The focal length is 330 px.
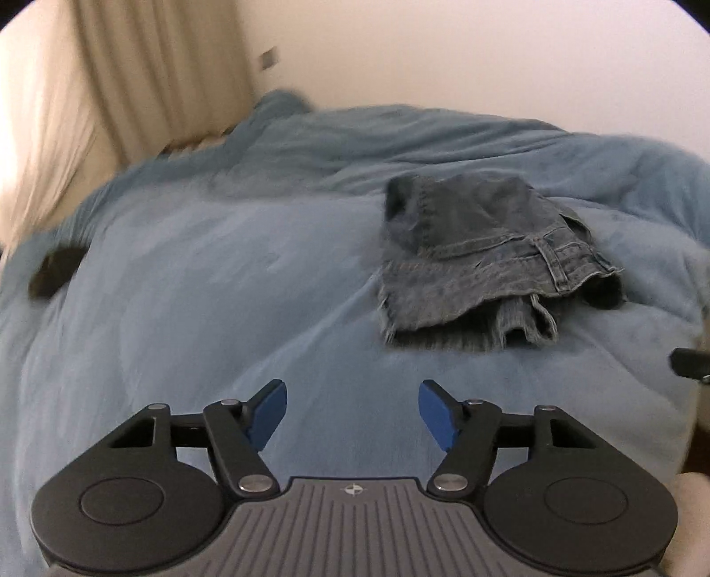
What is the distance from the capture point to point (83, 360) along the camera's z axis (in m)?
0.381

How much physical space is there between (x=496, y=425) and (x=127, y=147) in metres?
1.674

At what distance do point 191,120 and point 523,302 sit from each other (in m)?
1.618

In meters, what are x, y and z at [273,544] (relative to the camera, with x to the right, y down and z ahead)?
(-0.013, 0.041, 0.043)

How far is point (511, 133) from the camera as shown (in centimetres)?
62.6

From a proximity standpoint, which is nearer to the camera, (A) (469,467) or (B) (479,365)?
(A) (469,467)

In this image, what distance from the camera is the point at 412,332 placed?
0.920ft

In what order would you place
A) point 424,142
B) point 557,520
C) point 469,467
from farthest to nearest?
1. point 424,142
2. point 469,467
3. point 557,520

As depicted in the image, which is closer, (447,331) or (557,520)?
(557,520)

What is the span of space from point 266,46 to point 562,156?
134.5 centimetres

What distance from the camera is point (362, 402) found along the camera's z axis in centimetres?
25.0

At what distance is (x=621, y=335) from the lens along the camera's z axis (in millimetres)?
228

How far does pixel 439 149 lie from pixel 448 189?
42.5cm

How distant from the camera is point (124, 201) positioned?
933mm

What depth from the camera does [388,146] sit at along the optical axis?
0.822m

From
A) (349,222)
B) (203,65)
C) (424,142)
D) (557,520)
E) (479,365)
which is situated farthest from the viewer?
(203,65)

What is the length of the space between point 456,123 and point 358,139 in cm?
29.0

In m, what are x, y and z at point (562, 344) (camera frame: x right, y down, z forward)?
(0.178, 0.035, 0.237)

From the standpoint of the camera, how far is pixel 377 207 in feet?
1.525

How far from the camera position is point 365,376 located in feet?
0.873

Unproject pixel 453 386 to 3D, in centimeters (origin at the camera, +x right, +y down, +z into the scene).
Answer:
(7.7, 6.3, 23.8)

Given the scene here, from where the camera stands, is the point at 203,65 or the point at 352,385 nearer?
the point at 352,385

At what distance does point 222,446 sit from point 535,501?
0.238ft
